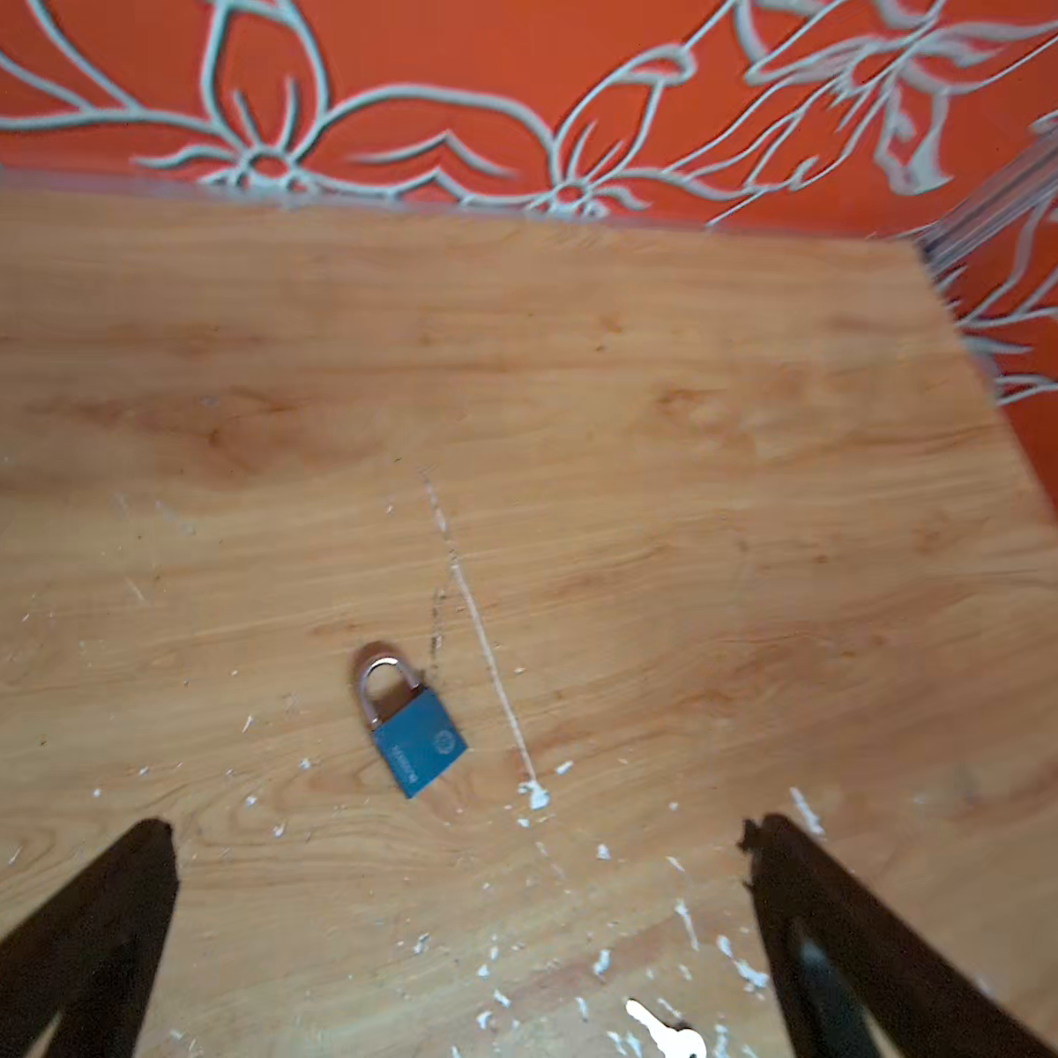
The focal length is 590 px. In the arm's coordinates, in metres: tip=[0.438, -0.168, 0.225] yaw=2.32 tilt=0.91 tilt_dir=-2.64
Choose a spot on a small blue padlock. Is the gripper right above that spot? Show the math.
Small blue padlock: at (419, 740)
Where the gripper would land: (321, 807)
Gap right in the picture ≈ 0.044 m
Gap up in the picture ≈ 0.028 m
Picture right, in the arm's axes = (cos(yaw), sin(yaw)) = (cos(2.32), sin(2.32)) = (-0.681, 0.732)
Picture up, in the arm's axes = (-sin(yaw), cos(yaw)) = (-0.732, -0.681)
Move = gap right × picture right + gap up × picture up = 0.044 × (-0.681, 0.732) + 0.028 × (-0.732, -0.681) = (-0.050, 0.013) m
New position = tip + move = (0.438, -0.168) + (-0.050, 0.013) = (0.388, -0.155) m
Distance to move = √((-0.050)² + 0.013²) = 0.052 m
Lined up (within 0.02 m)? 0.052 ≥ 0.02, so no
